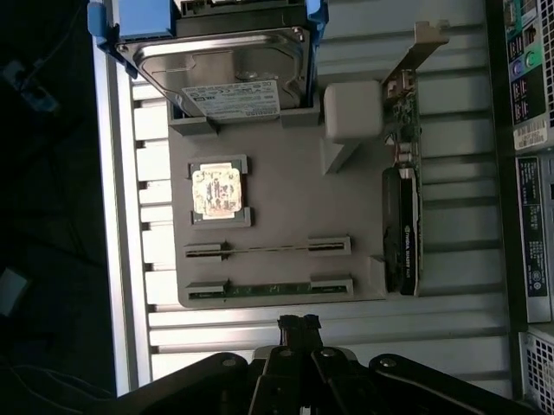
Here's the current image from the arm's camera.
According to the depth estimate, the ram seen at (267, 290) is 299 millimetres from the camera.
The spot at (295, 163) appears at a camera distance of 311 millimetres.
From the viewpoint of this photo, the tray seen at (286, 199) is 311 millimetres away.
